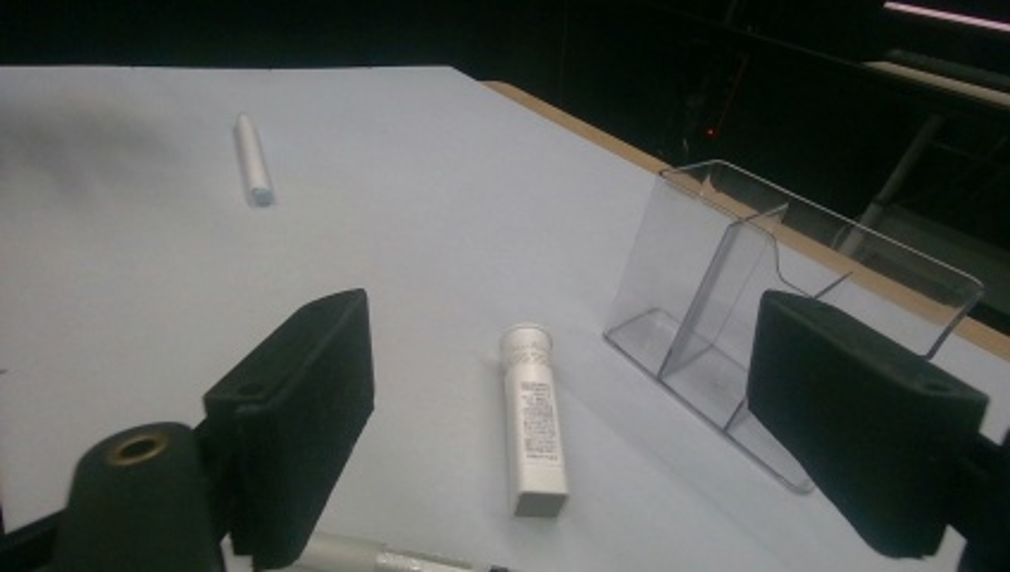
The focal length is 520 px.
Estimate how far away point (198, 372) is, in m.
0.225
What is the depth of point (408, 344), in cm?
26.4
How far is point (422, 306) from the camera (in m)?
0.291
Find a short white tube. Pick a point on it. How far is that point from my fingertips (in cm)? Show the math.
Where the fingertips would meet: pixel (546, 316), depth ≈ 11.2 cm
Short white tube: pixel (532, 420), depth ≈ 21.0 cm
Forward = object depth - fingertip depth = 21.0 - 11.2 = 9.8 cm
Right of the fingertips ≈ 0.2 cm
Down from the fingertips ≈ 4.8 cm
Total distance = √(forward² + right² + down²) = √(9.8² + 0.2² + 4.8²) = 10.9 cm
